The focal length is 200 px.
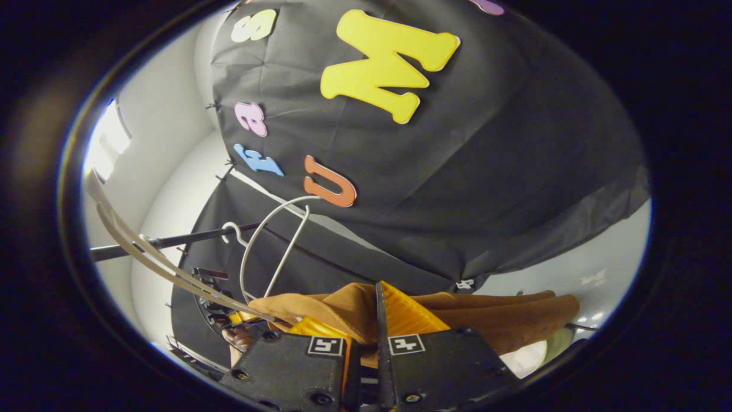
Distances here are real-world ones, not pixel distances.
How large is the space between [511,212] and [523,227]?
14.9cm

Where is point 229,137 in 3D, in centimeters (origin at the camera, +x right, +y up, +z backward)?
(-77.7, 44.8, -81.6)

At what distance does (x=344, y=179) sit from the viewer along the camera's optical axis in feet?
2.501

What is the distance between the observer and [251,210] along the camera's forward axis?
1.038 m

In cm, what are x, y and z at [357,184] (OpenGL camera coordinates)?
(-3.4, 9.8, -75.2)

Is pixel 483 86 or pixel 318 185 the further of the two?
pixel 318 185

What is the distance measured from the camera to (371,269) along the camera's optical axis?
104.2 centimetres

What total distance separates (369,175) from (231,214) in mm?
942

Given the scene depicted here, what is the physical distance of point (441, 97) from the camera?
35.6 cm

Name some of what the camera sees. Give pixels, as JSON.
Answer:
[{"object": "hanger", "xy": [269, 239]}]

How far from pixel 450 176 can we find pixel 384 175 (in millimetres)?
226

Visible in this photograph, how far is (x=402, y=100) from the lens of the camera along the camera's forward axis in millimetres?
404

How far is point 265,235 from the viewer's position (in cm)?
95.8

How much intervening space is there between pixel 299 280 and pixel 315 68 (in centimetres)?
117.7

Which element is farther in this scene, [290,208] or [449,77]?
[290,208]

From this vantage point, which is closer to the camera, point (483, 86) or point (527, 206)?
point (483, 86)

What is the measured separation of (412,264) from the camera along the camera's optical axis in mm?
1077

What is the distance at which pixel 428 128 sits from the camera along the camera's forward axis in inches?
17.55
